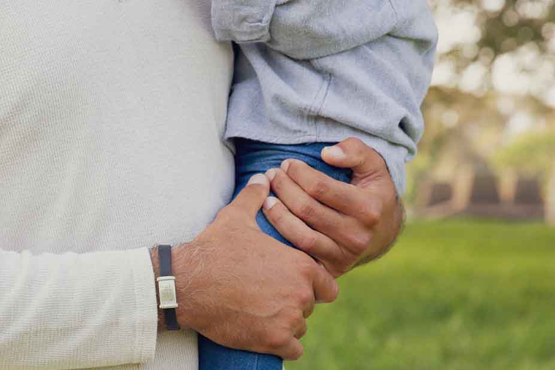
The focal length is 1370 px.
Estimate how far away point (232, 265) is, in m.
1.178
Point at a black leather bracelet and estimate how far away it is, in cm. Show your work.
Location: (167, 287)
Edges: (163, 245), (171, 329)
Size in pixels = √((171 − 163)² + (329 − 245)²) = 84 px
Actual size ≈ 7.1 cm
Depth = focal length × actual size / size in pixels = 1370 × 7.1 / 84 = 115.8 cm
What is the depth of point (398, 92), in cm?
138.7
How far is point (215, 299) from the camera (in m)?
1.167
